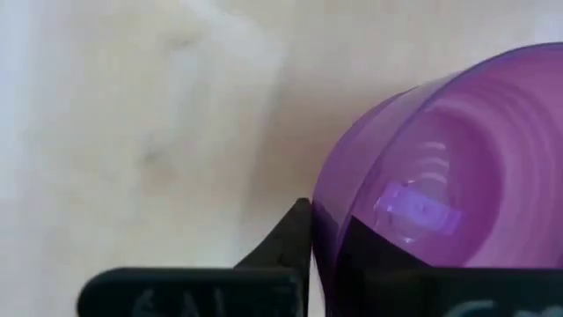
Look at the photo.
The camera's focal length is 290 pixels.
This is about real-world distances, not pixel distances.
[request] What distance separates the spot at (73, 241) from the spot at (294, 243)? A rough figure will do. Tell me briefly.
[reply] ~11 cm
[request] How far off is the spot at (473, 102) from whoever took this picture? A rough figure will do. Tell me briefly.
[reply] Somewhere near 11 cm.
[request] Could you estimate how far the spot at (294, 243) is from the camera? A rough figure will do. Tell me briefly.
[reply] The spot at (294, 243) sits about 7 cm away.
